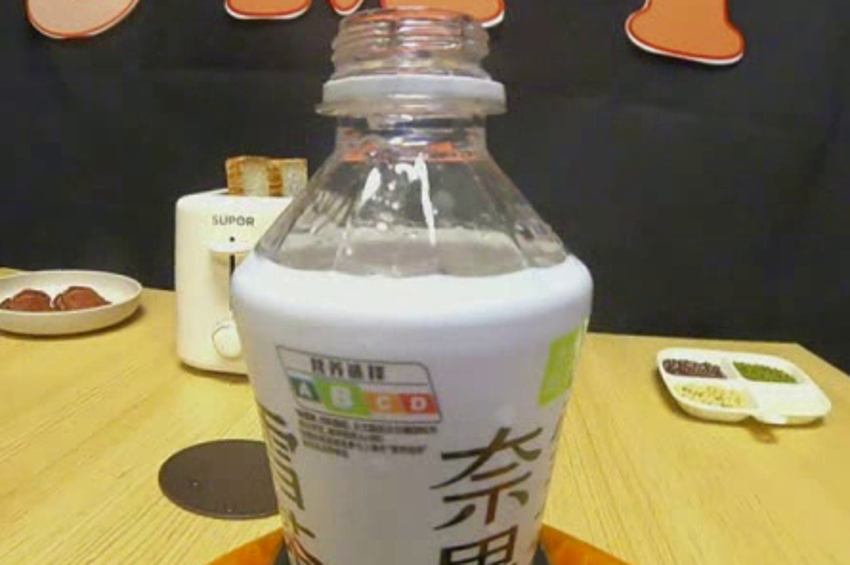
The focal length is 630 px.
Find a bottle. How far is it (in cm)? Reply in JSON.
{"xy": [407, 459], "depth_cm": 8.6}
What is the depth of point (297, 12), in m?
0.680
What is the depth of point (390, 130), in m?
0.093
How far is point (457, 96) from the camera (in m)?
0.092
